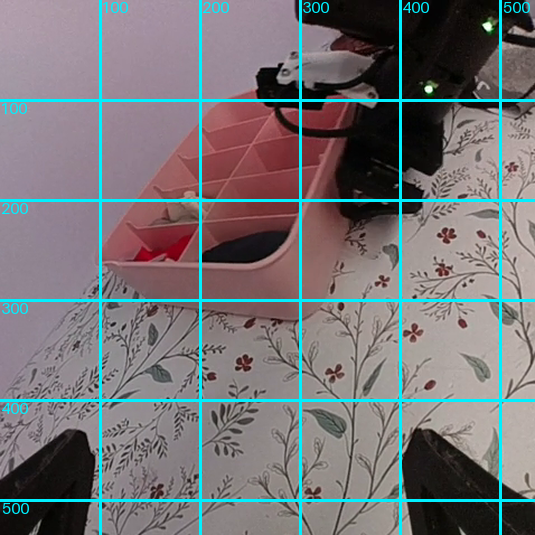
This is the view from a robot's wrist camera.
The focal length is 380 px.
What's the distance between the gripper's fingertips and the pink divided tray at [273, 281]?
18 centimetres
